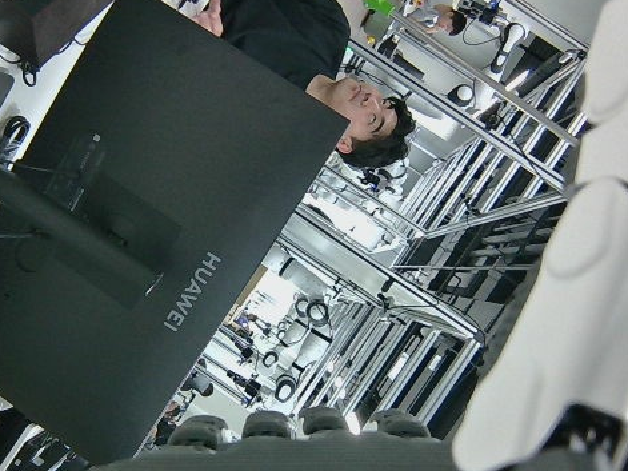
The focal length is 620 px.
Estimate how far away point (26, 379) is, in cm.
78.8
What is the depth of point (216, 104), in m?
0.714
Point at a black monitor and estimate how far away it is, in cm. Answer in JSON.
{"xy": [212, 144], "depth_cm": 71.8}
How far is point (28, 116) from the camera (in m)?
0.902
